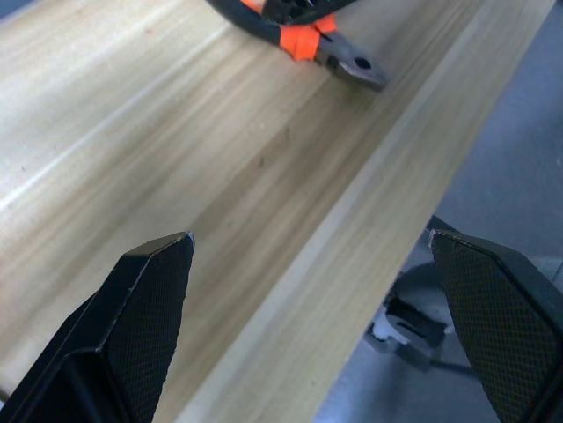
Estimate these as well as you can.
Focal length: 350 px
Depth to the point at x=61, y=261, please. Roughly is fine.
18 centimetres or so.
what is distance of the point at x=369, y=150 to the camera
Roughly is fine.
24 centimetres, roughly.
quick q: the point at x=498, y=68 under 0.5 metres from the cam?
Yes
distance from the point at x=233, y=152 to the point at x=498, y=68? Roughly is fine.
approx 23 centimetres
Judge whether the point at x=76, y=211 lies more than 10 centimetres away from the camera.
Yes
